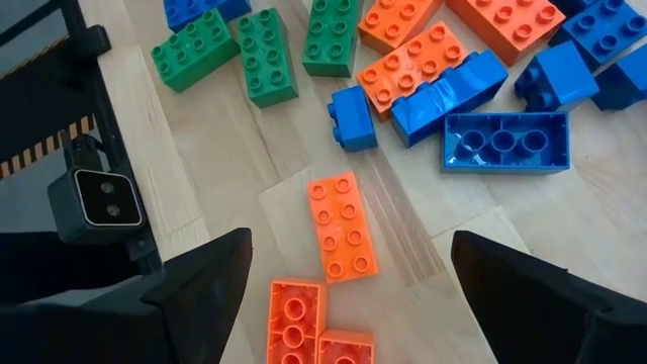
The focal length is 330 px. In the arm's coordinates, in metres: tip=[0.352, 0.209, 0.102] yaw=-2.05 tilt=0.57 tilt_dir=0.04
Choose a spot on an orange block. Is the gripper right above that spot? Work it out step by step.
Orange block: at (334, 192)
Where the gripper would land: (392, 234)
Offset right in the image ~ -0.033 m
Offset up in the image ~ 0.025 m
Image right, in the arm's axes = (cos(yaw), sin(yaw)) = (cos(-2.05), sin(-2.05)) = (-0.461, -0.887)
Image up, in the arm's axes = (-sin(yaw), cos(yaw)) = (0.887, -0.461)
Move = offset right * image right + offset up * image up = -0.033 * (-0.461, -0.887) + 0.025 * (0.887, -0.461) = (0.037, 0.018) m
Goal = tip + move = (0.352, 0.209) + (0.037, 0.018) = (0.389, 0.227) m
Length of the move = sqrt(0.037**2 + 0.018**2) = 0.041 m
Lined up (within 0.02 m)? 0.041 >= 0.02, so no
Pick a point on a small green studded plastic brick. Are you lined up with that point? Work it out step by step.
Small green studded plastic brick: at (196, 51)
Where the gripper would land: (392, 234)
Offset right in the image ~ -0.137 m
Offset up in the image ~ 0.133 m
Image right, in the arm's axes = (cos(yaw), sin(yaw)) = (cos(-2.05), sin(-2.05)) = (-0.461, -0.887)
Image up, in the arm's axes = (-sin(yaw), cos(yaw)) = (0.887, -0.461)
Move = offset right * image right + offset up * image up = -0.137 * (-0.461, -0.887) + 0.133 * (0.887, -0.461) = (0.181, 0.060) m
Goal = tip + move = (0.352, 0.209) + (0.181, 0.060) = (0.533, 0.269) m
Length of the move = sqrt(0.181**2 + 0.060**2) = 0.191 m
Lined up (within 0.02 m)? 0.191 >= 0.02, so no
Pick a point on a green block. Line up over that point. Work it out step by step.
Green block: at (270, 79)
Where the gripper would land: (392, 234)
Offset right in the image ~ -0.076 m
Offset up in the image ~ 0.103 m
Image right, in the arm's axes = (cos(yaw), sin(yaw)) = (cos(-2.05), sin(-2.05)) = (-0.461, -0.887)
Image up, in the arm's axes = (-sin(yaw), cos(yaw)) = (0.887, -0.461)
Move = offset right * image right + offset up * image up = -0.076 * (-0.461, -0.887) + 0.103 * (0.887, -0.461) = (0.126, 0.020) m
Goal = tip + move = (0.352, 0.209) + (0.126, 0.020) = (0.478, 0.229) m
Length of the move = sqrt(0.126**2 + 0.020**2) = 0.128 m
Already lined up (within 0.02 m)? 0.128 >= 0.02, so no
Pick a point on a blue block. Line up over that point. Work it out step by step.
Blue block: at (513, 143)
Where the gripper would land: (392, 234)
Offset right in the image ~ 0.069 m
Offset up in the image ~ 0.052 m
Image right, in the arm's axes = (cos(yaw), sin(yaw)) = (cos(-2.05), sin(-2.05)) = (-0.461, -0.887)
Image up, in the arm's axes = (-sin(yaw), cos(yaw)) = (0.887, -0.461)
Move = offset right * image right + offset up * image up = 0.069 * (-0.461, -0.887) + 0.052 * (0.887, -0.461) = (0.014, -0.085) m
Goal = tip + move = (0.352, 0.209) + (0.014, -0.085) = (0.366, 0.124) m
Length of the move = sqrt(0.014**2 + (-0.085)**2) = 0.086 m
Already lined up (within 0.02 m)? 0.086 >= 0.02, so no
